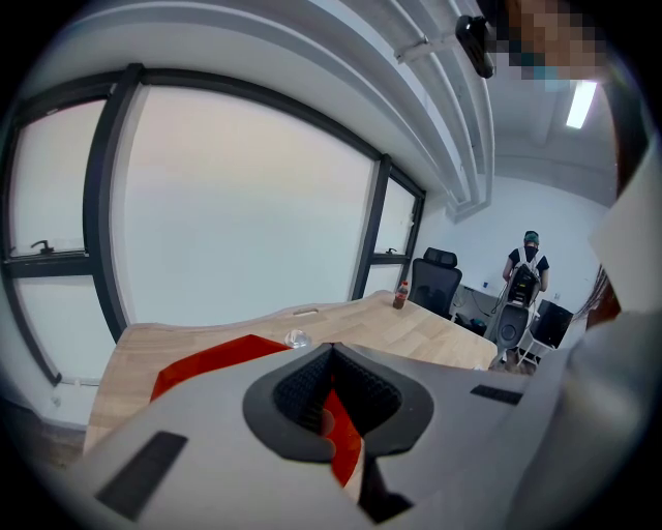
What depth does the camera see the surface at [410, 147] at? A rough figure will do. 34 inches.
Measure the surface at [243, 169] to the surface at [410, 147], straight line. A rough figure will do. 42 inches.
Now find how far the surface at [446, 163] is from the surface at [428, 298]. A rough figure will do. 55 inches.
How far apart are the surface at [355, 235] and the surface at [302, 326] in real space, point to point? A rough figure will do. 35 inches.
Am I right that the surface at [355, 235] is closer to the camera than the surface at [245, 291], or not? No.
